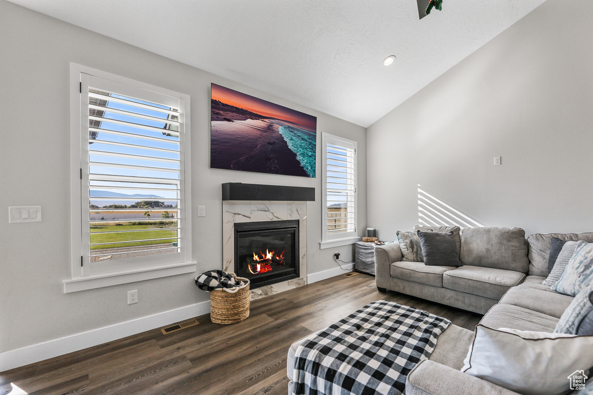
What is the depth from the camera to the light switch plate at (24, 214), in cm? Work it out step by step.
Opposite edges: (8, 214), (41, 214)
Actual size across the line of sight ≈ 24.0 cm
Apparent size = 41 - 8 = 33 px
Focal length ≈ 270 px
Depth = focal length × actual size / apparent size = 270 × 24.0 / 33 = 196.4 cm
